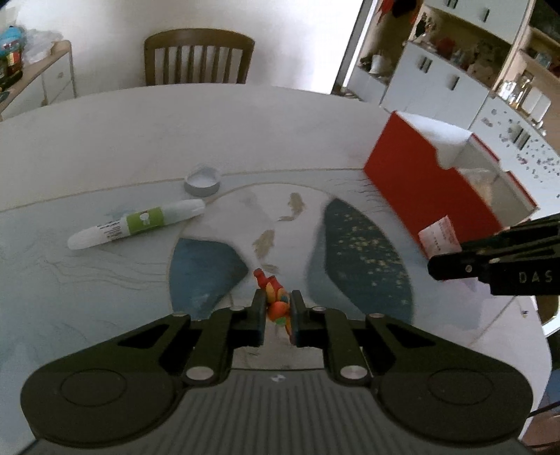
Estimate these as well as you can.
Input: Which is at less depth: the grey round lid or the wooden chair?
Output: the grey round lid
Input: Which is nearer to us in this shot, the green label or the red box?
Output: the green label
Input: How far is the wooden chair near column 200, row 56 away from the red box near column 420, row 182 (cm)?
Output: ~99.0 centimetres
